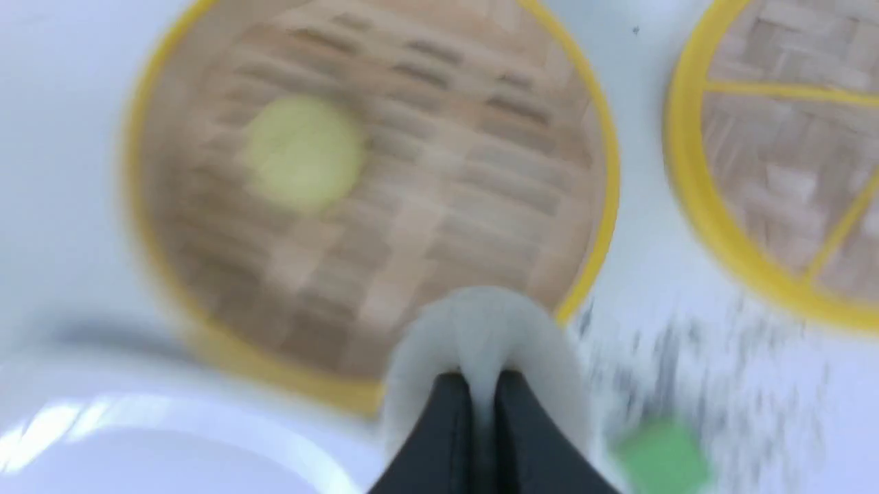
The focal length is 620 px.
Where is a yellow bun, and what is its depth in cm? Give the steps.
Pixel: (306, 139)
Endpoints: (248, 131), (358, 174)
Apparent size = √((358 − 248)² + (174 − 131)²) = 118 px
Real size ≈ 6.3 cm
Distance from the camera = focal length × real size / apparent size = 620 × 6.3 / 118 = 33.1 cm
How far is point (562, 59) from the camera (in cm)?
29.6
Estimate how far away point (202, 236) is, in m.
0.315
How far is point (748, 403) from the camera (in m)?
0.326
